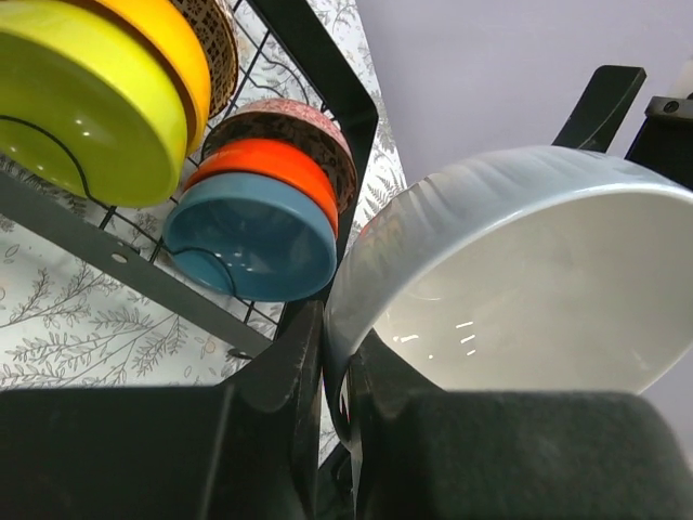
The scene depth at point (493, 283) is 16.2cm.
The distance between the lens and the yellow-green bowl at (76, 108) is 22.3cm.
For point (616, 103) versus the blue bowl at (255, 238), closer to the camera is point (616, 103).
